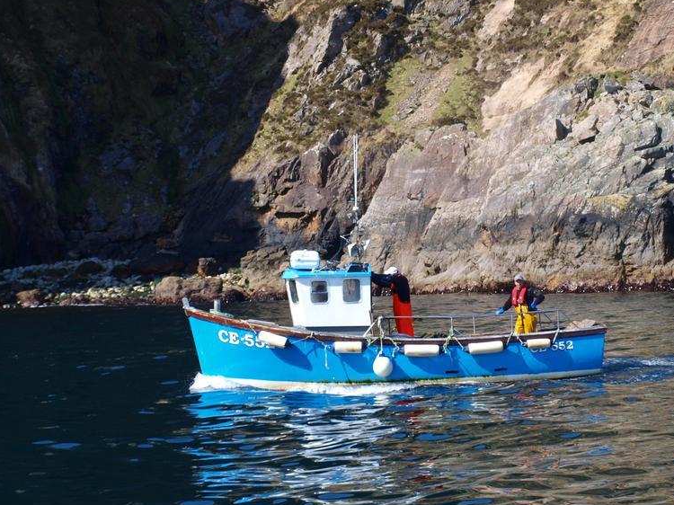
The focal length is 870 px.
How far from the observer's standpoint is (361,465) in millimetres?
15242

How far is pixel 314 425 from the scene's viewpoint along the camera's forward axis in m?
18.9

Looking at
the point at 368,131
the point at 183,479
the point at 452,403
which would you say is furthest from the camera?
the point at 368,131

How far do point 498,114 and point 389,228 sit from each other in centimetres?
1244

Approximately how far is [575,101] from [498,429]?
4265cm

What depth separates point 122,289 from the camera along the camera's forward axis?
59286 mm

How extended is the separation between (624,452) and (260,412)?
8909 mm

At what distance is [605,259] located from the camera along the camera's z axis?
47799 millimetres

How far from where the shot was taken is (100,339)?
3726 cm

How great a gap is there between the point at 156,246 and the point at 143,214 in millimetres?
5352

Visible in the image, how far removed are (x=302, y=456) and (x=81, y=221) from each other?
6131cm

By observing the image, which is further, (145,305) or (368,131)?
(368,131)

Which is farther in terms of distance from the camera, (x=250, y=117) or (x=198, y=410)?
(x=250, y=117)

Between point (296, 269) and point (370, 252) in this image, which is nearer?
point (296, 269)

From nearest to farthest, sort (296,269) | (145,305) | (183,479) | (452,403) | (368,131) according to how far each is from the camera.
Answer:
(183,479), (452,403), (296,269), (145,305), (368,131)

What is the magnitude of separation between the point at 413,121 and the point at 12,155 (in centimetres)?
3210

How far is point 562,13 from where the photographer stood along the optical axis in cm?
6875

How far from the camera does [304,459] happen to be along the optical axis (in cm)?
1580

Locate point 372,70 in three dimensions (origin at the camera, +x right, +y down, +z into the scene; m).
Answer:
(3.02, -15.47, 74.16)

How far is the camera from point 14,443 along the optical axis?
1812cm

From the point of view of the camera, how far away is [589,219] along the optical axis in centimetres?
4819

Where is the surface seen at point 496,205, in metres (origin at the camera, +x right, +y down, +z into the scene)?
(9.68, -2.86, 52.68)

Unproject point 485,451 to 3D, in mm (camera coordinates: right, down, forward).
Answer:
(2681, 3589, 15591)
